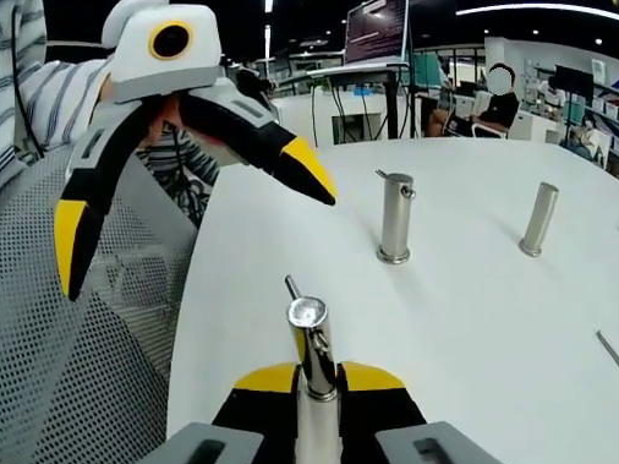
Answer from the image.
nearest pick (the surface at <211, 255>, the surface at <425, 263>): the surface at <425, 263>
the surface at <354, 103>/the surface at <481, 396> closer to camera: the surface at <481, 396>
the surface at <474, 184> distance from lens: 299 millimeters
less depth (the surface at <234, 266> vs the surface at <405, 194>): the surface at <405, 194>
straight-line distance the surface at <405, 194> to the surface at <211, 255>: 170 millimeters
